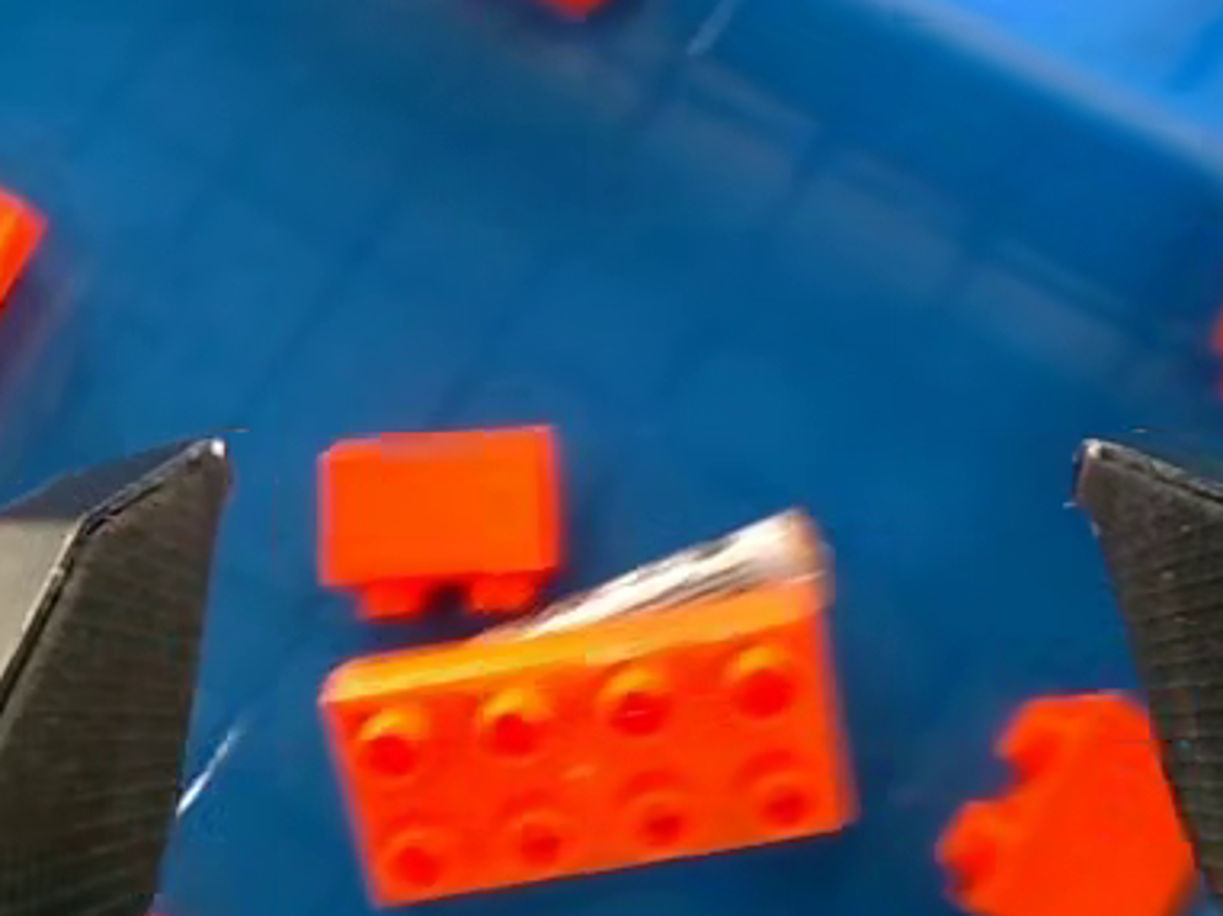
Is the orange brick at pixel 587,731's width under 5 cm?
yes
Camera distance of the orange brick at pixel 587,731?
146 mm
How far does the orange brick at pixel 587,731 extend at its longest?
58 mm
